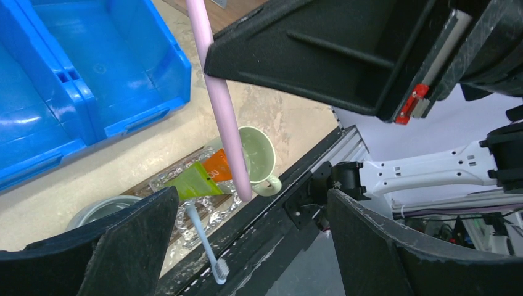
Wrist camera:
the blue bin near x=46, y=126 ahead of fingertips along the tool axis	18 centimetres
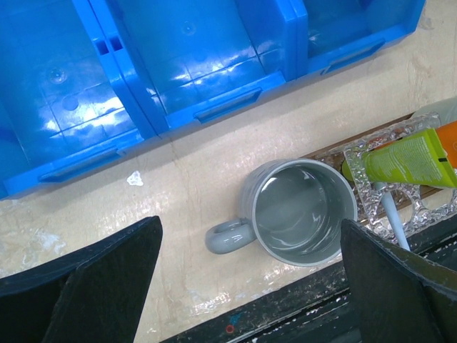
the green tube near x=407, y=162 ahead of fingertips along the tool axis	8 centimetres
